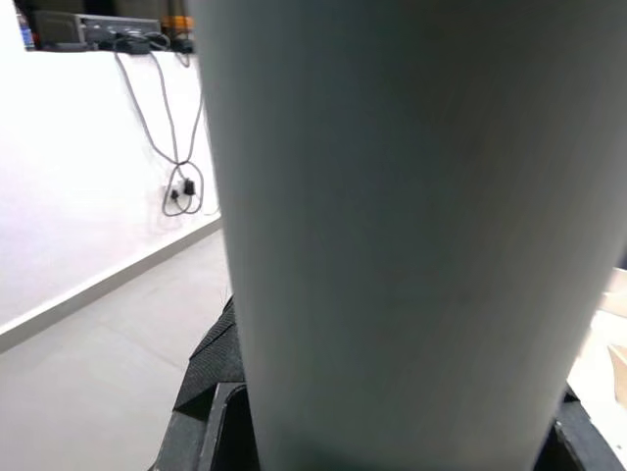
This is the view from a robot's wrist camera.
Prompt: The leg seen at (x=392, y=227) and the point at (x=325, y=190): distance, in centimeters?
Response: I'd say 0.8 centimeters.

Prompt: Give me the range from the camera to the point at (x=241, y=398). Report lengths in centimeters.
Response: 6.5 centimeters from the camera.

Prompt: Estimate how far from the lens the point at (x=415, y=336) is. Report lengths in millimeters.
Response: The point at (x=415, y=336) sits about 48 millimeters away.

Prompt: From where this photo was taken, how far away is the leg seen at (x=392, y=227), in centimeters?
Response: Approximately 4.3 centimeters.

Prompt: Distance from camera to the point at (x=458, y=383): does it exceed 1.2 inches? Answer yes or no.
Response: yes

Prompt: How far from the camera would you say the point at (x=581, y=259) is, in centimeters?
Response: 4.6 centimeters or so.

